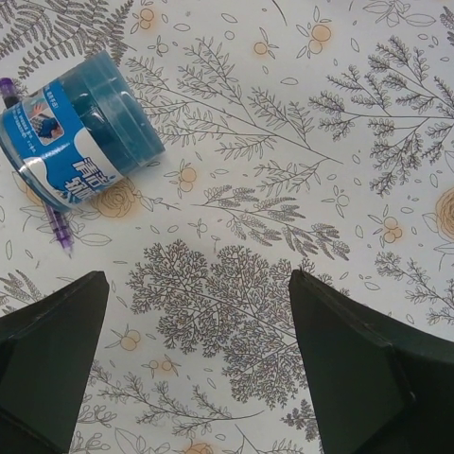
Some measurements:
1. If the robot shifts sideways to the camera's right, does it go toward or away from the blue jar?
Away from
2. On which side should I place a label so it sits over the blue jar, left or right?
Left
